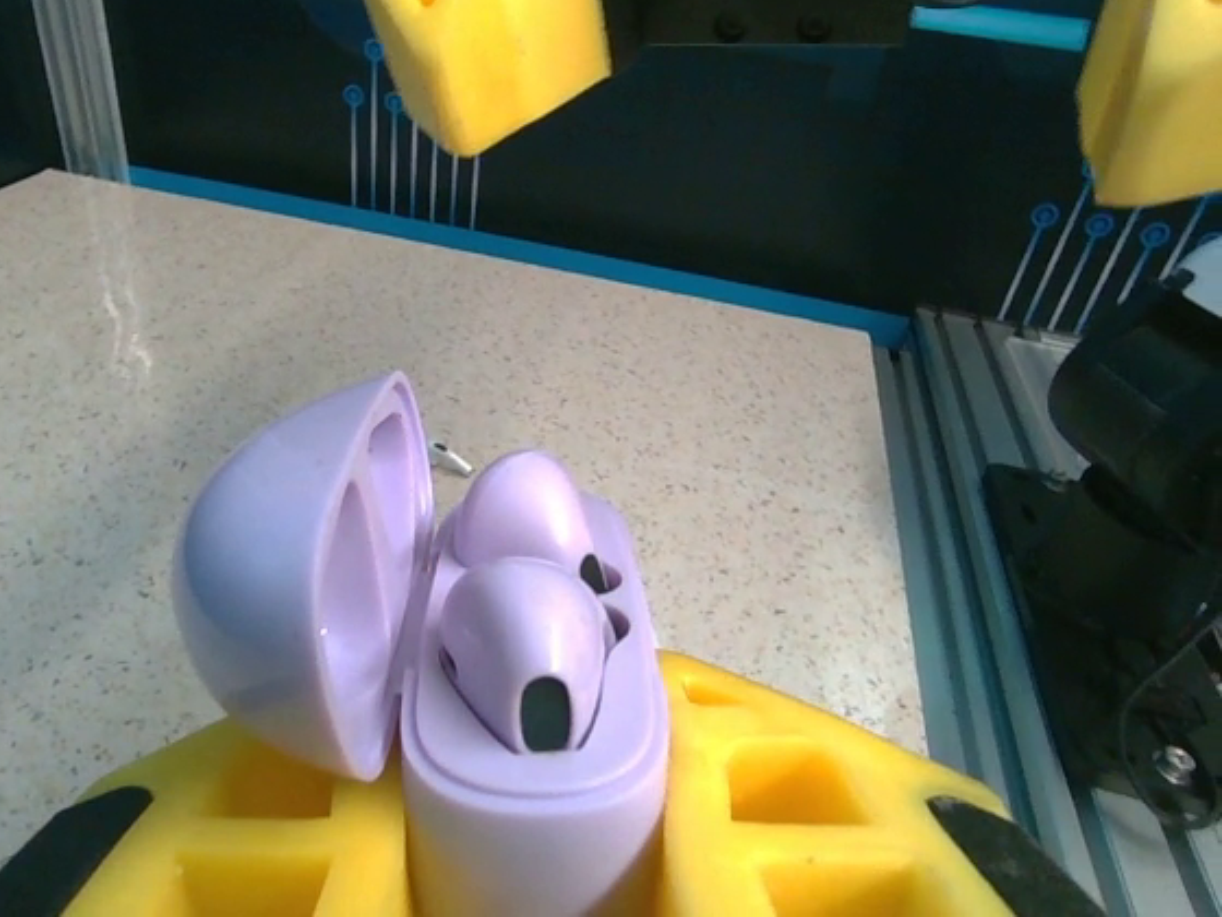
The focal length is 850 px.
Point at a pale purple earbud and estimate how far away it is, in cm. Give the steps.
Location: (526, 632)
Edges: (499, 738), (543, 562)
Size in pixels = sqrt((543 - 499)^2 + (738 - 562)^2) = 181 px
Real size ≈ 1.3 cm
Depth = focal length * real size / size in pixels = 850 * 1.3 / 181 = 6.1 cm
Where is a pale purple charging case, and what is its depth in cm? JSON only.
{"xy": [317, 573], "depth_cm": 5.7}
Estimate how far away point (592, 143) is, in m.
0.665
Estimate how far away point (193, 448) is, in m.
0.440
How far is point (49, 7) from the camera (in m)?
0.699
